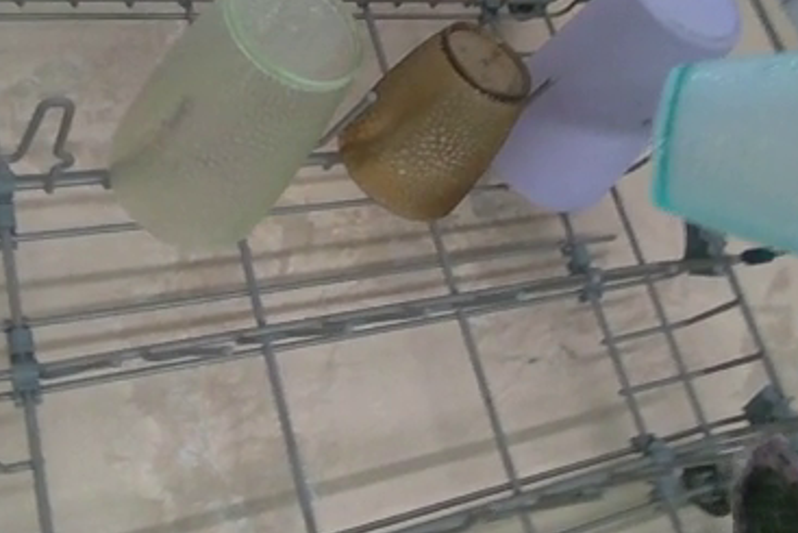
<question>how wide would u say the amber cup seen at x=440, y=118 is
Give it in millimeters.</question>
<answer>65</answer>
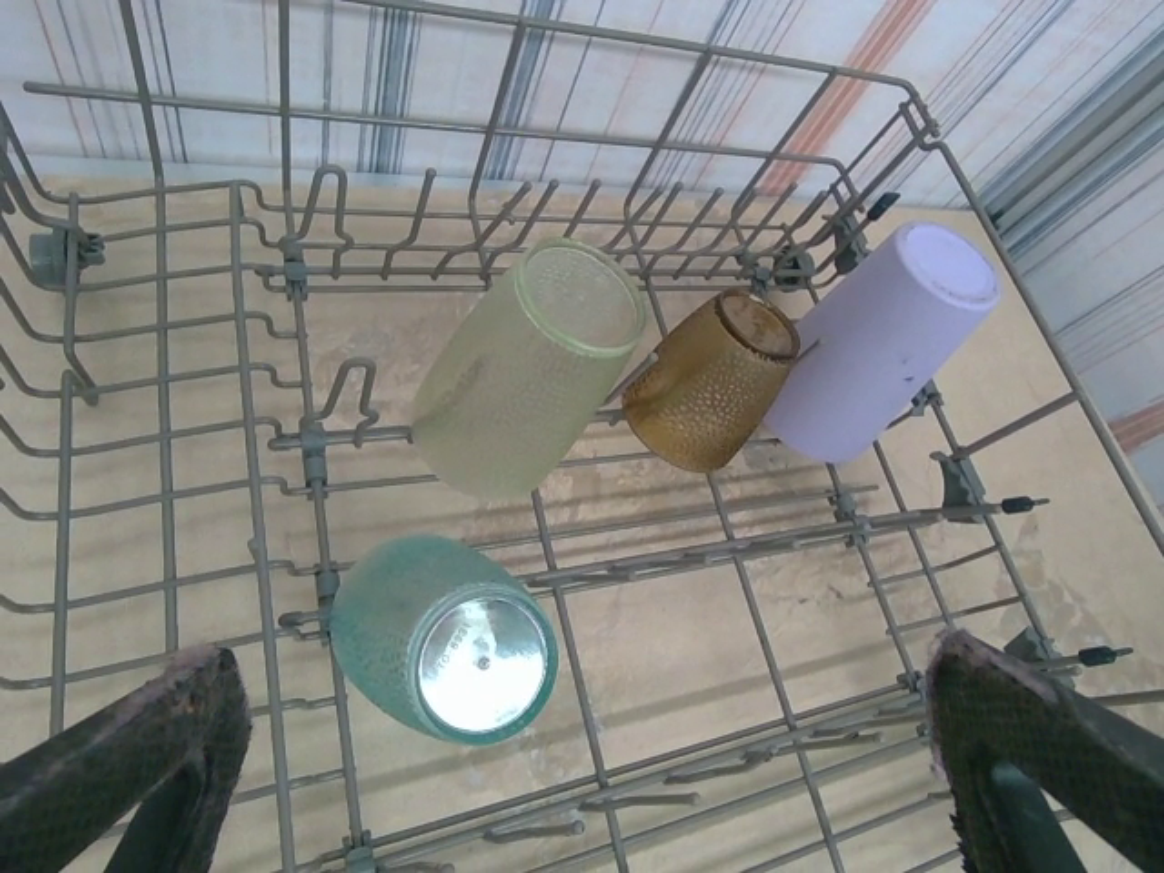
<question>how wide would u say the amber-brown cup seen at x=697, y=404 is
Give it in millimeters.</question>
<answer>63</answer>
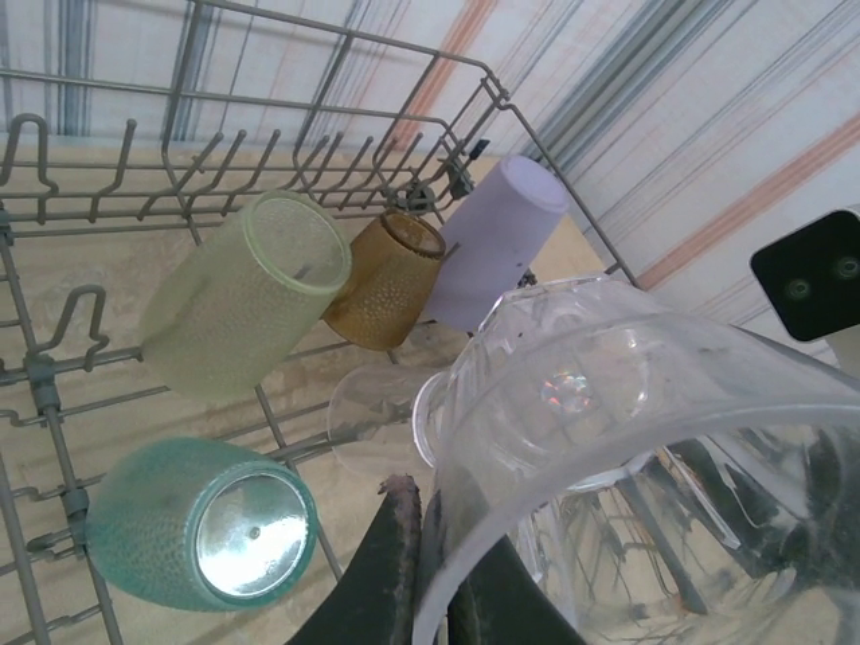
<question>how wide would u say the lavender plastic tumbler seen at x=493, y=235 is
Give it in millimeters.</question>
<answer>70</answer>
